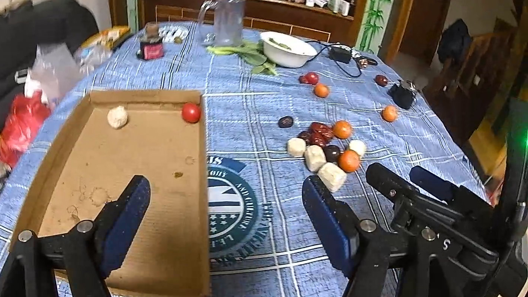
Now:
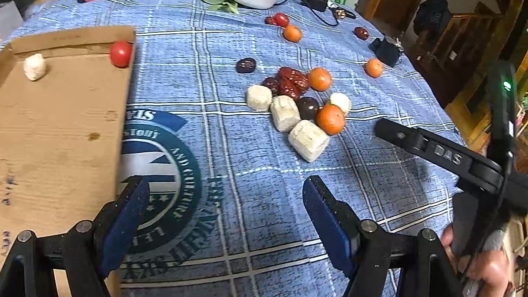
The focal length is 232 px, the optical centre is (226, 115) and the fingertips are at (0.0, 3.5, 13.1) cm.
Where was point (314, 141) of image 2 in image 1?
[335, 177]
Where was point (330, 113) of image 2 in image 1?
[348, 156]
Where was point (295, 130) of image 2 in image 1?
[321, 170]
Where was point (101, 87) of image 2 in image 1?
[178, 138]
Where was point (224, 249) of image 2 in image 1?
[273, 248]
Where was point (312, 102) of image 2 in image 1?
[335, 148]
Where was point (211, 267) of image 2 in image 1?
[264, 260]
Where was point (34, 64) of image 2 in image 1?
[119, 116]
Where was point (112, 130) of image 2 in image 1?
[192, 171]
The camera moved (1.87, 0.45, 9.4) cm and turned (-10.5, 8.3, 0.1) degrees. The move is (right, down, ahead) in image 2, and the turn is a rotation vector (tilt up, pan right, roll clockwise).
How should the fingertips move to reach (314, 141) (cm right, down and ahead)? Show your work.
Same point in image 1: (335, 177)
Lens distortion: too large to triangulate
Depth ≈ 19.3 cm
Right of the camera ≈ 7.8 cm
Down from the camera ≈ 2.3 cm
From the fingertips = (right, down, depth) - fingertips = (7.8, 2.3, 19.3) - (0.0, 3.5, 13.1) = (7.8, -1.2, 6.2) cm
Would closing now pinch that exact spot? no
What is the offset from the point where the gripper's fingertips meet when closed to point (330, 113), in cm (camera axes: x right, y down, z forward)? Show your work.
Same point in image 1: (348, 156)
Lens distortion: too large to triangulate
Depth ≈ 23.3 cm
Right of the camera ≈ 11.2 cm
Down from the camera ≈ -0.2 cm
From the fingertips = (right, down, depth) - fingertips = (11.2, -0.2, 23.3) - (0.0, 3.5, 13.1) = (11.2, -3.7, 10.2) cm
Would closing now pinch that exact spot? no
